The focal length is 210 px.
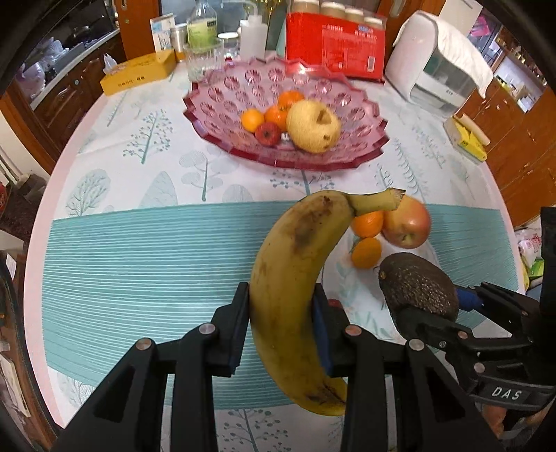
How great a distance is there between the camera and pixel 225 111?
0.879 feet

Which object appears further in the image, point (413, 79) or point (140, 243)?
point (413, 79)

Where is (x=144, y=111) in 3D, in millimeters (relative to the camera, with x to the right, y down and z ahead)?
(-248, -233, 292)

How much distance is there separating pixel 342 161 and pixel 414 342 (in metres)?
0.186

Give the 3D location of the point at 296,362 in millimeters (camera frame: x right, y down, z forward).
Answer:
(10, 64, 95)

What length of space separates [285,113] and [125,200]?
0.244m

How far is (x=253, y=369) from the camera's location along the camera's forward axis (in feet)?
0.598

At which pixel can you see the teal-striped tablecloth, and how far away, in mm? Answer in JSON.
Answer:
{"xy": [139, 264], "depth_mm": 203}

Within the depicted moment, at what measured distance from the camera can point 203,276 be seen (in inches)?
8.26

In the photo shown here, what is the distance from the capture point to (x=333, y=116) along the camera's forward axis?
23.4cm

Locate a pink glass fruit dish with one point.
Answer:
(222,90)

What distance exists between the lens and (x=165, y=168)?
0.251m

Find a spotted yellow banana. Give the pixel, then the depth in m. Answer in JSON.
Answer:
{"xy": [295, 289], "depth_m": 0.101}

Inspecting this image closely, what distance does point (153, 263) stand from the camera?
20.6cm

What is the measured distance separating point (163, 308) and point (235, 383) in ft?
0.352

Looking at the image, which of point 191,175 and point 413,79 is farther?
point 413,79

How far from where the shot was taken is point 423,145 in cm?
35.2

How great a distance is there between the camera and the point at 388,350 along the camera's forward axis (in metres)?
0.067

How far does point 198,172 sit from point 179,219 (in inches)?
2.65
